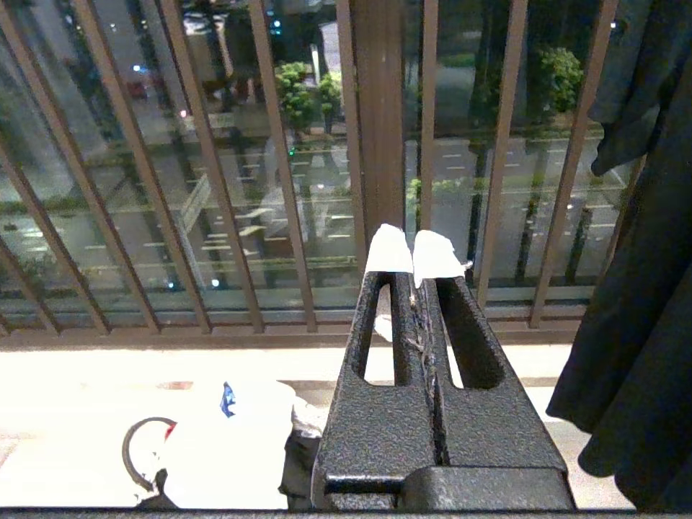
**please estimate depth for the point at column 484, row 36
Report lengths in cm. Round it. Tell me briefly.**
About 65 cm from the camera.

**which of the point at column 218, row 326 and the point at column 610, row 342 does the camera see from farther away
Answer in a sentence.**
It would be the point at column 218, row 326.

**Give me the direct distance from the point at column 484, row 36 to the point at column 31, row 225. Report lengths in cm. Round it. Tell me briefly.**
Around 90 cm, point to point.

